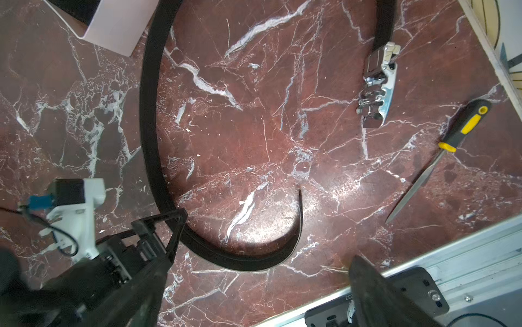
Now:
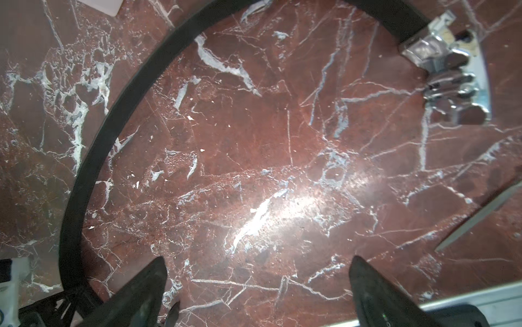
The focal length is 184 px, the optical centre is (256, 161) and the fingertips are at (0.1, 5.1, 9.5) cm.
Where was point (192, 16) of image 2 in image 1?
[189, 54]
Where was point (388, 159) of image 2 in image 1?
[341, 152]
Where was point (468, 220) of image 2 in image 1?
[405, 196]
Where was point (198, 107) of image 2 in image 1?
[194, 121]
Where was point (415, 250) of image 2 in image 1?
[371, 224]
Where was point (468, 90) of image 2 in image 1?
[380, 101]
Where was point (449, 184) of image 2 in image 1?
[386, 168]
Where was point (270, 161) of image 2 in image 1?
[252, 160]
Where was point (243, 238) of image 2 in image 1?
[235, 228]
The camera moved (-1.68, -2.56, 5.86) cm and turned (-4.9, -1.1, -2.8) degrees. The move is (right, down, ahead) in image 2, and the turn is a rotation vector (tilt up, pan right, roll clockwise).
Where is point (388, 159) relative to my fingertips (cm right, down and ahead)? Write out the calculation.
Same point in image 1: (341, 152)
Lens distortion: small
With the camera's turn undone = (341, 152) rotated by (4.9, 1.1, 2.8) degrees = (347, 140)
Disparity in x = 347 - 388 = -41 px
Pixels from centre = 347 - 256 = 91 px
Depth = (focal length × move right - pixels from centre × move ahead) / disparity = (184 × (-1.68) - 91 × 5.86) / (-41) = (-309.12 - 533.26) / (-41) = -842.38 / (-41) = 20.5 cm
Right of the camera ≈ 14.8 cm
Down from the camera ≈ -0.1 cm
Offset = (right, down, depth) - fingertips = (14.8, -0.1, 20.5) - (0.1, 5.1, 9.5) = (14.7, -5.2, 11.0) cm
Between the fingers? no
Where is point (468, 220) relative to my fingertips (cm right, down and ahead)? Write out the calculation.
Same point in image 1: (405, 196)
Lens distortion: small
With the camera's turn undone = (405, 196) rotated by (4.9, 1.1, 2.8) degrees = (407, 188)
Disparity in x = 407 - 468 = -61 px
Pixels from centre = 407 - 256 = 151 px
Depth = (focal length × move right - pixels from centre × move ahead) / disparity = (184 × (-1.68) - 151 × 5.86) / (-61) = (-309.12 - 884.86) / (-61) = -1193.98 / (-61) = 19.6 cm
Right of the camera ≈ 22.7 cm
Down from the camera ≈ 5.9 cm
Offset = (right, down, depth) - fingertips = (22.7, 5.9, 19.6) - (0.1, 5.1, 9.5) = (22.6, 0.8, 10.1) cm
Between the fingers? no
